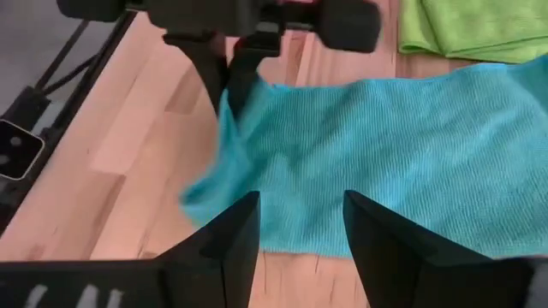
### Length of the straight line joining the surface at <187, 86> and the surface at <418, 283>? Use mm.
Approximately 271 millimetres.

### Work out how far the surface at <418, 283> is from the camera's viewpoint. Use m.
Approximately 0.059 metres.

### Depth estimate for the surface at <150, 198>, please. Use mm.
Approximately 230 millimetres.

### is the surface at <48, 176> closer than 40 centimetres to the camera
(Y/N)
Y.

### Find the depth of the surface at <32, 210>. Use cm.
Approximately 24.2 centimetres.

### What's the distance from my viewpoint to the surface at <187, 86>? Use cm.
Approximately 27.9 centimetres.

